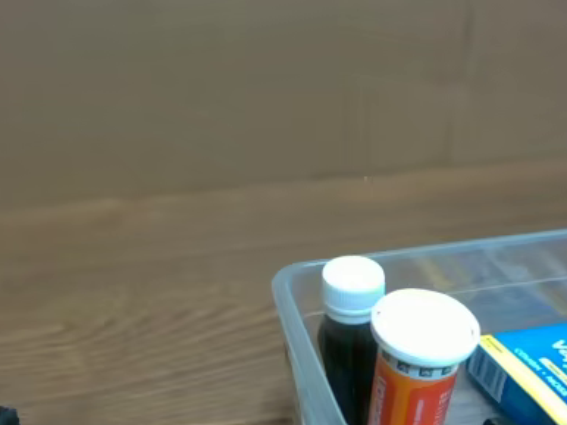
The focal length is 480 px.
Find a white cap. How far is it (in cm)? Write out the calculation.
Position in the image: (354, 277)
Edge pixels: (353, 256), (353, 324)
Span in the image = 324 - 256 = 68 px
True span ≈ 3.3 cm
Depth = focal length * true span / span in the image = 480 * 3.3 / 68 = 23.3 cm
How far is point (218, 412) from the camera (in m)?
0.305
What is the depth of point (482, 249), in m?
0.277
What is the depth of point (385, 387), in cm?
16.2
